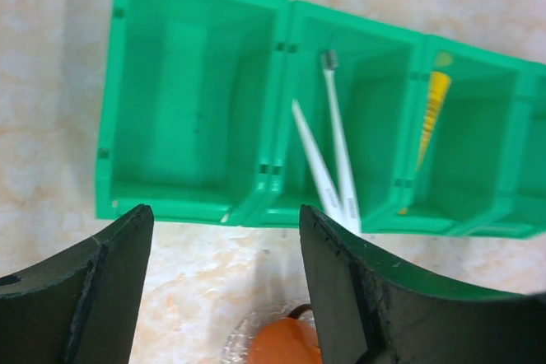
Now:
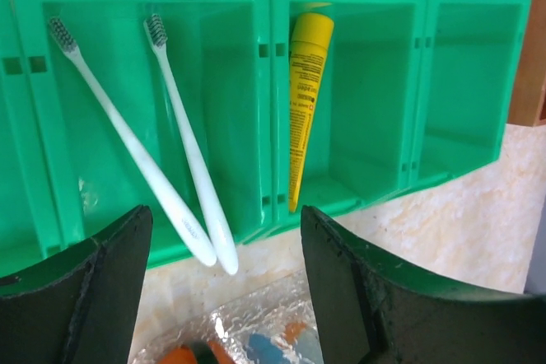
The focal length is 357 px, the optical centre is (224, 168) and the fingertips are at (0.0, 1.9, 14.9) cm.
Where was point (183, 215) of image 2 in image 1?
[328, 186]
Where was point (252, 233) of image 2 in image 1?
[374, 212]
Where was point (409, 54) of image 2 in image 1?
[511, 106]
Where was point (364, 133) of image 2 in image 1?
[465, 167]
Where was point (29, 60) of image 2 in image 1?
[289, 46]
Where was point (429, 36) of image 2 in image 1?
[529, 95]
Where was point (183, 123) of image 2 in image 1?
[336, 126]
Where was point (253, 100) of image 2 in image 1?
[401, 109]
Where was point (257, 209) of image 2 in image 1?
[388, 187]
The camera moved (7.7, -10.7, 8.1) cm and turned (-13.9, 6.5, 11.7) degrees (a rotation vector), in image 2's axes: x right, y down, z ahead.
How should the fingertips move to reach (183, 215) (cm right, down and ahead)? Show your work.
Match in image 1: (328, 186)
Lens distortion: small
With the camera's turn undone = (328, 186) rotated by (13.9, -6.5, -11.7) degrees = (280, 82)
Shift in y = 82 - 215 = -133 px
Pixels from centre = 82 - 168 = -86 px
Depth = (focal length * move down - pixels from centre * move ahead) / shift = (357 * (-10.7) - (-86) * 8.1) / (-133) = (-3819.9 - (-696.6)) / (-133) = -3123.3 / (-133) = 23.5 cm
Right of the camera = (x - centre x) * depth / focal length = (183 - 224) * 23.5 / 357 = -2.7 cm
Down from the camera = (y - centre y) * depth / focal length = (215 - 168) * 23.5 / 357 = 3.1 cm
From the fingertips = (right, down, depth) - fingertips = (-2.7, 3.1, 23.5) - (0.0, 1.9, 14.9) = (-2.7, 1.2, 8.6) cm
Would the fingertips close on that exact spot? no
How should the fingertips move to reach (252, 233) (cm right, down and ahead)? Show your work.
Match in image 1: (374, 212)
Lens distortion: small
With the camera's turn undone = (374, 212) rotated by (13.9, -6.5, -11.7) degrees = (326, 99)
Shift in y = 99 - 233 = -134 px
Pixels from centre = 99 - 168 = -69 px
Depth = (focal length * move down - pixels from centre * move ahead) / shift = (357 * (-10.7) - (-69) * 8.1) / (-134) = (-3819.9 - (-558.9)) / (-134) = -3261 / (-134) = 24.3 cm
Right of the camera = (x - centre x) * depth / focal length = (252 - 224) * 24.3 / 357 = 1.9 cm
Down from the camera = (y - centre y) * depth / focal length = (233 - 168) * 24.3 / 357 = 4.4 cm
From the fingertips = (right, down, depth) - fingertips = (1.9, 4.4, 24.3) - (0.0, 1.9, 14.9) = (1.9, 2.5, 9.4) cm
Would the fingertips close on that exact spot? no
